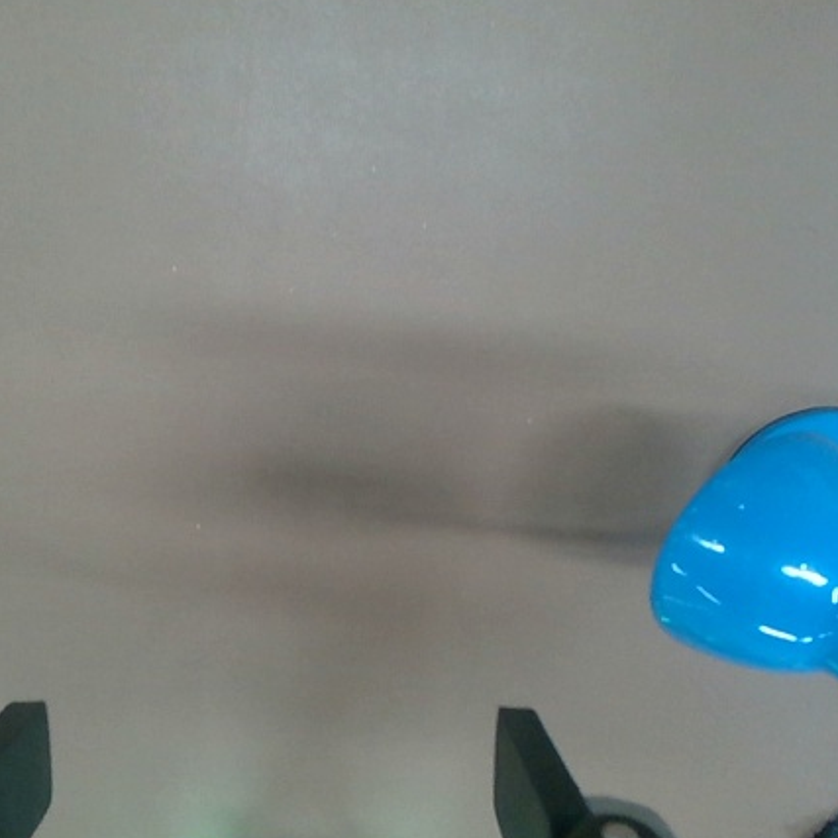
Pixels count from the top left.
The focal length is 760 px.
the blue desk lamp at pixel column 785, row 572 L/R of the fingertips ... right
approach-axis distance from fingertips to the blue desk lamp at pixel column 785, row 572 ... 14.0 centimetres
